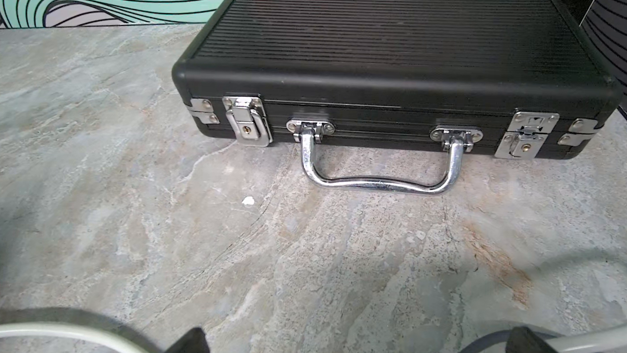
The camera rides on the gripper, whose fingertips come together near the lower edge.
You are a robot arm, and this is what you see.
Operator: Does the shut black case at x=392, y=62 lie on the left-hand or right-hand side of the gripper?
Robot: The shut black case at x=392, y=62? right.
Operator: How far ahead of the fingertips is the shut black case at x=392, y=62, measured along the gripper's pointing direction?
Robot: 159 mm.
